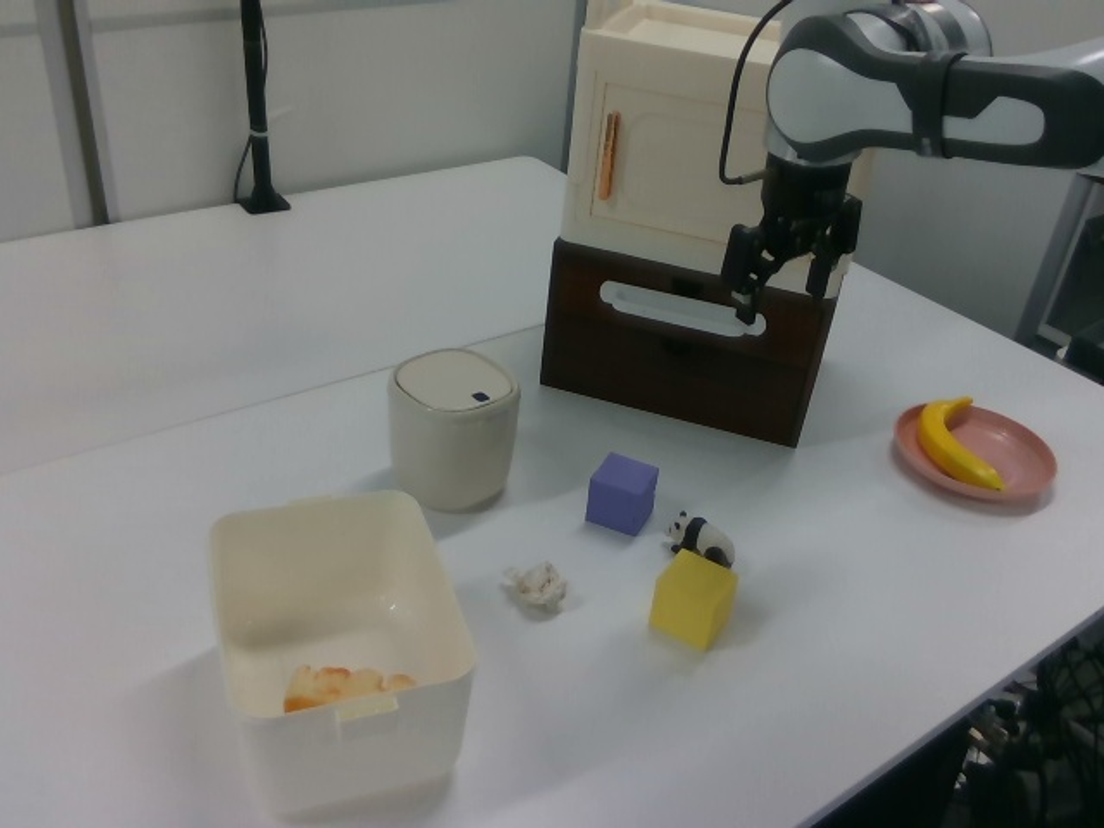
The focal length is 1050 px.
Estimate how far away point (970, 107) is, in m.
0.67
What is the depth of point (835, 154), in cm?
77.1
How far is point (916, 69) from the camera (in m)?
0.69
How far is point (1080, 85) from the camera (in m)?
0.63
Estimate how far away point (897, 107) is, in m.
0.71
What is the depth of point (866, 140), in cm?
74.0
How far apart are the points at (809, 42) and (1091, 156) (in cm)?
21.0
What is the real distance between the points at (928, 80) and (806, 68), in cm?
9.3
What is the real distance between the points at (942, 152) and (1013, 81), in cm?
6.5
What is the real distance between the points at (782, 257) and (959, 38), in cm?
25.6
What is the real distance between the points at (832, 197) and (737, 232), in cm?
8.8
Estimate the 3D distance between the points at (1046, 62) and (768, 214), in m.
0.34
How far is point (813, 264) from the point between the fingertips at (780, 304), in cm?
5.3
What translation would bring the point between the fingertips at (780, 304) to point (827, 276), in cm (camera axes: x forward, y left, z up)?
-0.4, -4.5, 2.7
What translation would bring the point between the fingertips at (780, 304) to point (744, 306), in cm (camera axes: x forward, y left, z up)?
-4.0, 4.3, -0.6
